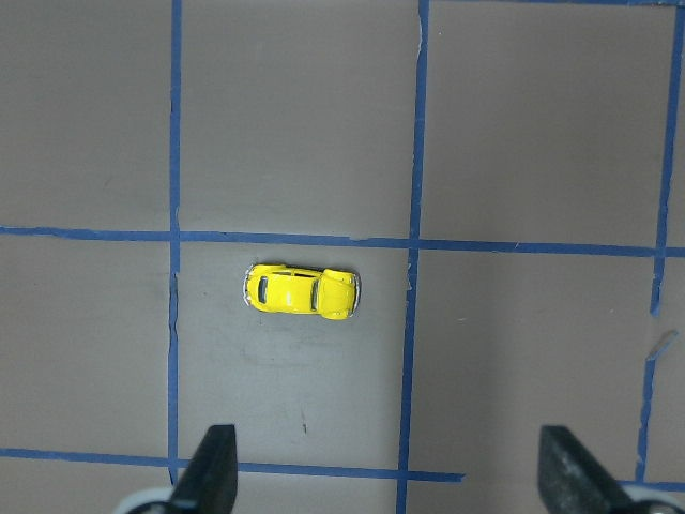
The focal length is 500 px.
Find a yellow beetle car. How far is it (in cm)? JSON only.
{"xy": [276, 288], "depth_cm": 46.5}
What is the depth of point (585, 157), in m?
0.48
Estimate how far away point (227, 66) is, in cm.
48.8
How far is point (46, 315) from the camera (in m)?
0.51
